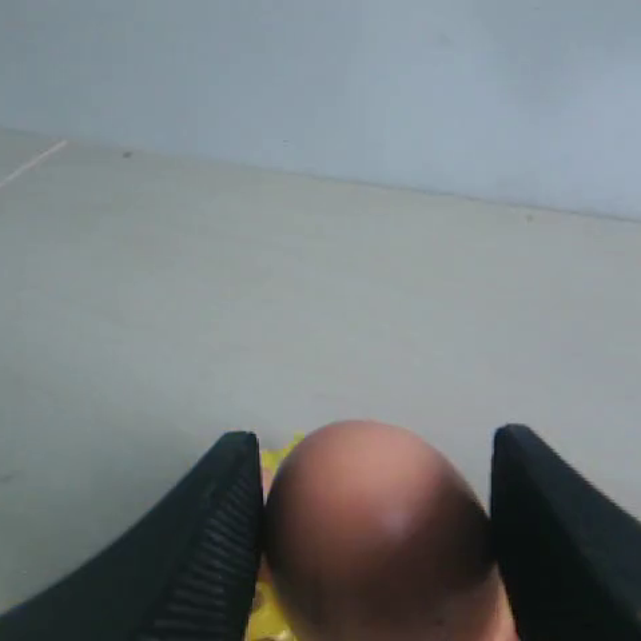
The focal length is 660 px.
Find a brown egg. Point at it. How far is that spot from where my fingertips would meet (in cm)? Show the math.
Where the fingertips would meet: pixel (375, 480), depth ~ 12.0 cm
Brown egg: pixel (378, 533), depth ~ 10.0 cm
Ahead = object depth - fingertip depth = 10.0 - 12.0 = -2.0 cm
Right of the fingertips ~ 0.0 cm
Down from the fingertips ~ 0.3 cm
Distance = sqrt(ahead**2 + right**2 + down**2) = sqrt((-2.0)**2 + 0.0**2 + 0.3**2) = 2.0 cm
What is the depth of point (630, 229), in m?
0.435
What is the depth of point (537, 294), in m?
0.408
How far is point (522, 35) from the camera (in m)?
0.397
